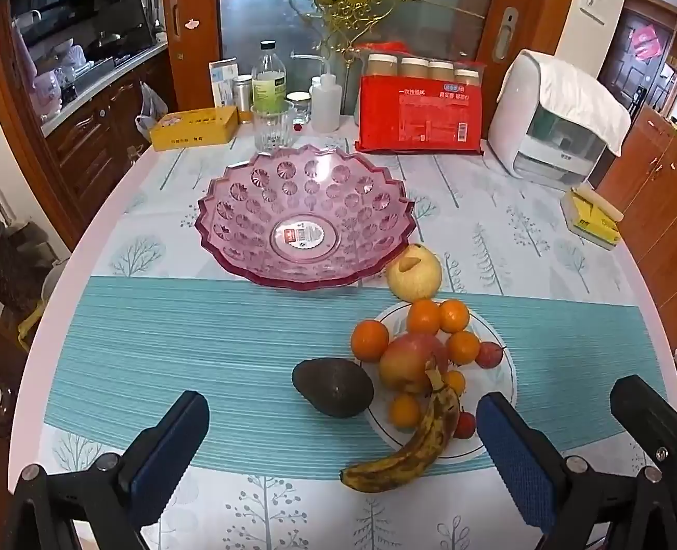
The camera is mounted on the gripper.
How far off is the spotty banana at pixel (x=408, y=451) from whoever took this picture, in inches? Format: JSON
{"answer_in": 10.2}
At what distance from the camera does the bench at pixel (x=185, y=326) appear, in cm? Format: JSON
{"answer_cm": 35.1}
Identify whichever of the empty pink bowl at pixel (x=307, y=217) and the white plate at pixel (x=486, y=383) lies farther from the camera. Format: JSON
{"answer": "empty pink bowl"}
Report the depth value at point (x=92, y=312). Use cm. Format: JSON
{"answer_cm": 34.7}
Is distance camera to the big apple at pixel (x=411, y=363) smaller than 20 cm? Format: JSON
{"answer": false}
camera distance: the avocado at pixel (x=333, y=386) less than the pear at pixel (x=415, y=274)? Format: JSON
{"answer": true}
